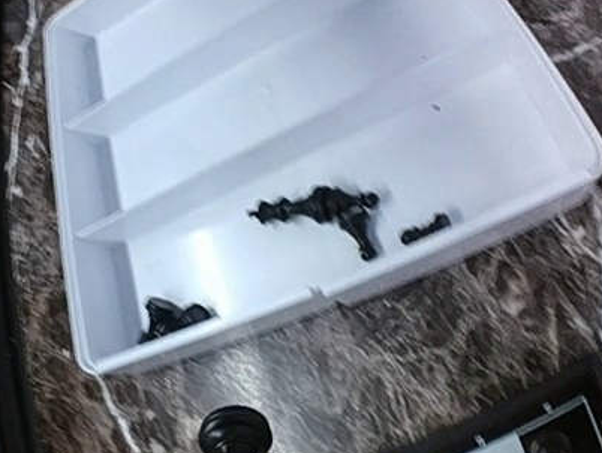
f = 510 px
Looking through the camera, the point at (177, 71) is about thirty centimetres away.
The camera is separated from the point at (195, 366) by twenty-seven centimetres.
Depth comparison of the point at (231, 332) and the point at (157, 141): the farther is the point at (157, 141).
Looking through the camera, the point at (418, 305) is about twenty-four centimetres away.
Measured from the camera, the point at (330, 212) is twenty-five centimetres away.
